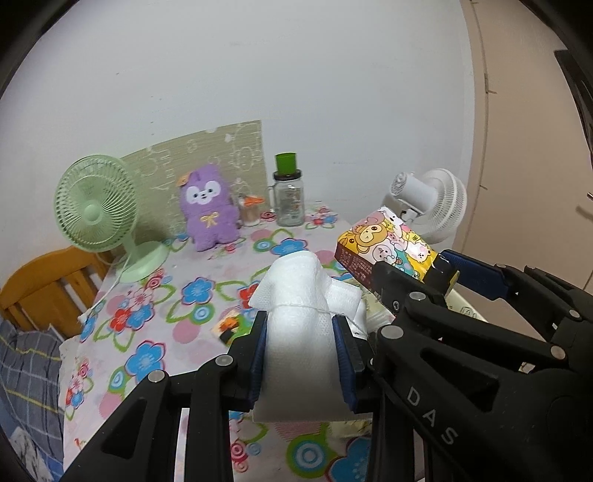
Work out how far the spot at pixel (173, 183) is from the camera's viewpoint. 55.0 cm
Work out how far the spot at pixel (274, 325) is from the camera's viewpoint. 9.5 cm
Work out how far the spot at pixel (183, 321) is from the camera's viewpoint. 35.7 cm
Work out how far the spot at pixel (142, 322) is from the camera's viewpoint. 35.3 cm
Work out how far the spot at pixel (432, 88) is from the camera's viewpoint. 62.3 cm
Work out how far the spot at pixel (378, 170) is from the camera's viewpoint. 76.4 cm
